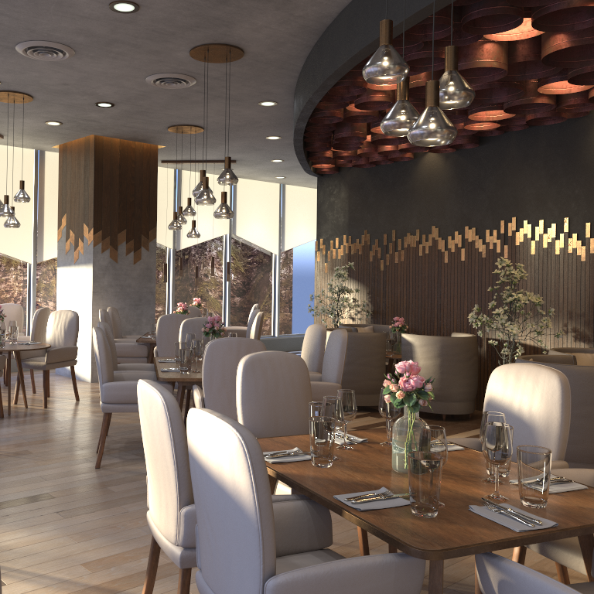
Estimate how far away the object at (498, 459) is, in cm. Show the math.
Endpoints: (498, 421), (498, 502)
Actual size: about 26.2 cm
Apparent size = 502 - 421 = 81 px
Focal length: about 690 px
Depth = focal length * actual size / apparent size = 690 * 26.2 / 81 = 223.2 cm
